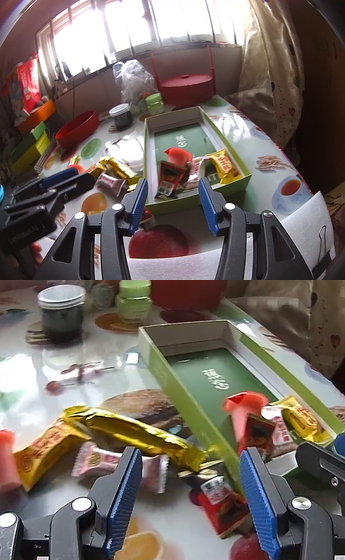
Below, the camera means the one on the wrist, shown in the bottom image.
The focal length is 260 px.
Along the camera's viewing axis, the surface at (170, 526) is 0.197 meters out.
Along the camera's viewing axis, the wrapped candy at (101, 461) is 0.206 meters out.
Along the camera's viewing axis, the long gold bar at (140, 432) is 0.228 meters out.
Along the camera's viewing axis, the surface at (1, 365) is 0.283 meters out.
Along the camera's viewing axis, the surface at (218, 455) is 0.228 meters out.
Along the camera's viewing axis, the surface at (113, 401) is 0.277 meters out.
